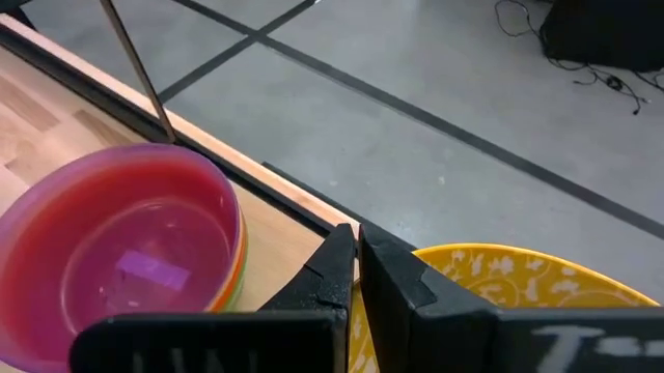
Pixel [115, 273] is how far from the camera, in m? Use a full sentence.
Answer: Relative to the camera, pixel [115, 273] sits at a depth of 0.193m.
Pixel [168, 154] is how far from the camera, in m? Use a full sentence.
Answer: Relative to the camera, pixel [168, 154] sits at a depth of 0.194m.
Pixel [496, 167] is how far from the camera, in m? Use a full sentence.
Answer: Relative to the camera, pixel [496, 167] sits at a depth of 1.394m.
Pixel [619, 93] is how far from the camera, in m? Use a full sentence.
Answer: Relative to the camera, pixel [619, 93] sits at a depth of 1.678m.
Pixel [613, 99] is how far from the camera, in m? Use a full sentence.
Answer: Relative to the camera, pixel [613, 99] sits at a depth of 1.653m.
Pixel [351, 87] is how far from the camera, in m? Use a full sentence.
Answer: Relative to the camera, pixel [351, 87] sits at a depth of 1.618m.
